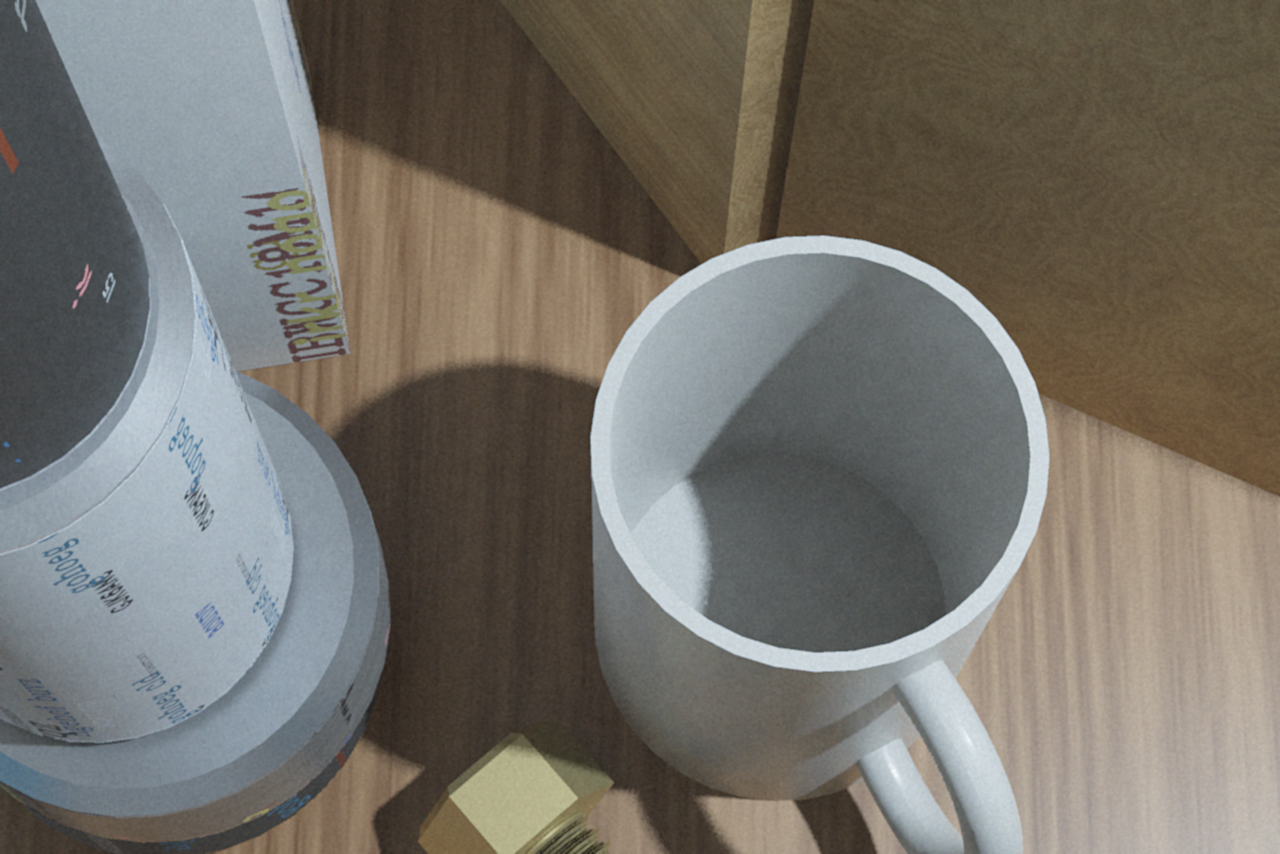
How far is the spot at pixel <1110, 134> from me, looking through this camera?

427 millimetres

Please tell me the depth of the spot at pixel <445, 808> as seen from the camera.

482 millimetres

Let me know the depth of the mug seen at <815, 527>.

526 millimetres

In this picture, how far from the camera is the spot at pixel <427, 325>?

543 millimetres

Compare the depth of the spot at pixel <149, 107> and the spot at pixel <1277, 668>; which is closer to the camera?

the spot at pixel <149, 107>

